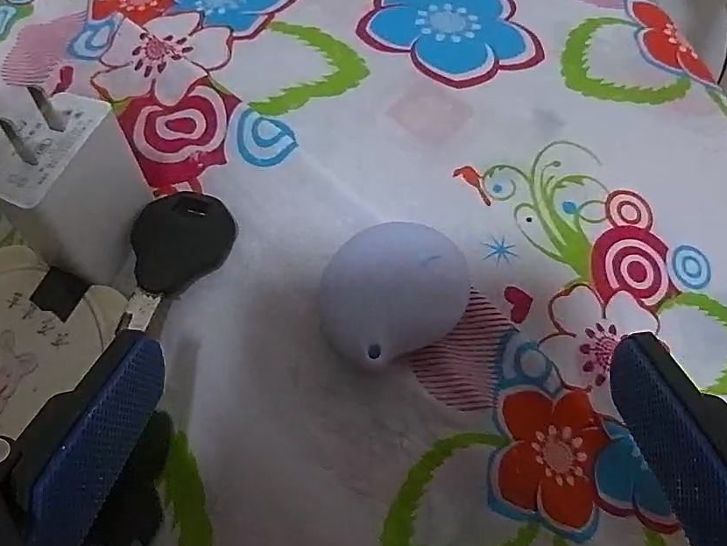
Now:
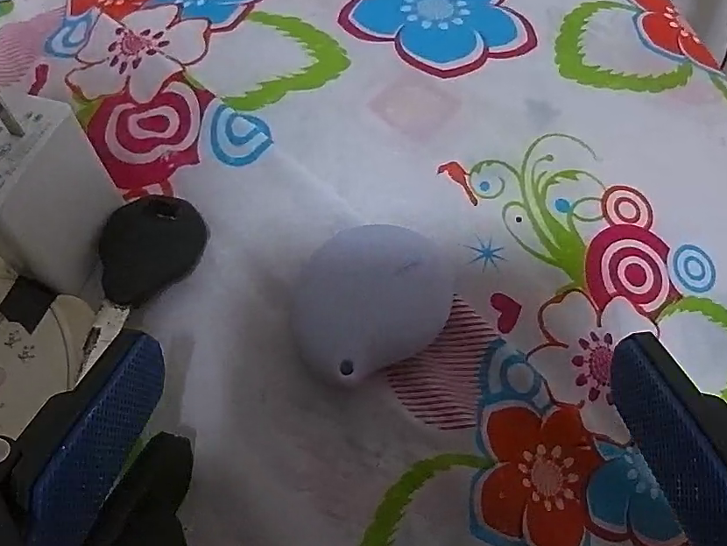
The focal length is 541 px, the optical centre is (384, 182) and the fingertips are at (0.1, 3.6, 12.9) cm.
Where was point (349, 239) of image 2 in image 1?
[371, 236]
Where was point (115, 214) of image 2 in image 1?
[146, 209]
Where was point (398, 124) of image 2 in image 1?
[414, 130]
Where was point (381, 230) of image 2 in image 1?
[402, 228]
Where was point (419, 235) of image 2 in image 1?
[438, 232]
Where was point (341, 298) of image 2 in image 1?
[367, 288]
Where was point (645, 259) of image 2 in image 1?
[646, 257]
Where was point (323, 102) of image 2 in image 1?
[344, 109]
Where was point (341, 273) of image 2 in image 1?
[365, 266]
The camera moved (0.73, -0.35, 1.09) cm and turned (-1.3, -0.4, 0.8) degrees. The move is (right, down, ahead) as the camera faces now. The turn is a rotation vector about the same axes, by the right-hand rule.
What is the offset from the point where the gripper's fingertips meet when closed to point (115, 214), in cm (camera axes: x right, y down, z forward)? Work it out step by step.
In image 1: (146, 209)
Lens distortion: too large to triangulate
Depth by eye ~ 14.8 cm
Right of the camera ~ -8.1 cm
Down from the camera ~ 1.0 cm
Offset = (right, down, depth) - fingertips = (-8.1, 1.0, 14.8) - (0.1, 3.6, 12.9) = (-8.2, -2.6, 1.9) cm
Between the fingers? no
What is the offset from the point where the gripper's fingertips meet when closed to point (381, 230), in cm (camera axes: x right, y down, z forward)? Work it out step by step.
In image 1: (402, 228)
Lens distortion: small
Corrected for the turn = (402, 228) rotated by (1.3, 0.4, -0.8) degrees = (406, 215)
Parallax in x = 406 - 381 = 25 px
Pixels from centre = 406 - 384 = 22 px
Depth = (focal length * move right - pixels from centre * move ahead) / parallax = (541 * 0.73 - 22 * 1.09) / 25 = (394.93 - 23.98) / 25 = 370.95 / 25 = 14.8 cm
Right of the camera = (x - centre x) * depth / focal length = (381 - 384) * 14.8 / 541 = -0.1 cm
Down from the camera = (y - centre y) * depth / focal length = (230 - 182) * 14.8 / 541 = 1.3 cm
Offset = (right, down, depth) - fingertips = (-0.1, 1.3, 14.8) - (0.1, 3.6, 12.9) = (-0.2, -2.3, 1.9) cm
Between the fingers? no
